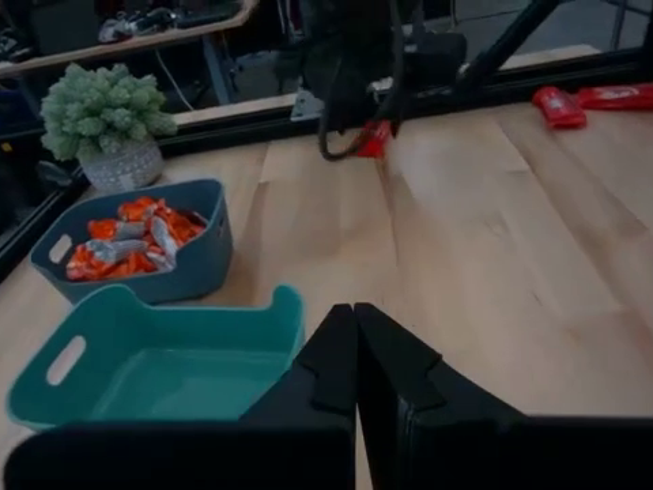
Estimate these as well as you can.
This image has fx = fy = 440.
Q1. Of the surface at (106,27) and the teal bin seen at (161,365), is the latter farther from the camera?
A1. No

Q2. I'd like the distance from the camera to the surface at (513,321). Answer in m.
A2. The distance between the lens and the surface at (513,321) is 0.284 metres.

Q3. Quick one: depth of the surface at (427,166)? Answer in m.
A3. From where the picture was taken, the surface at (427,166) is about 0.464 metres away.

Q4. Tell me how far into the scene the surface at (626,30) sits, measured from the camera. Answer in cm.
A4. Looking through the camera, the surface at (626,30) is about 168.8 centimetres away.

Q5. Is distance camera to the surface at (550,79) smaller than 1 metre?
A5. Yes

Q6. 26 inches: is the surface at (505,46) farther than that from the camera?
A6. No

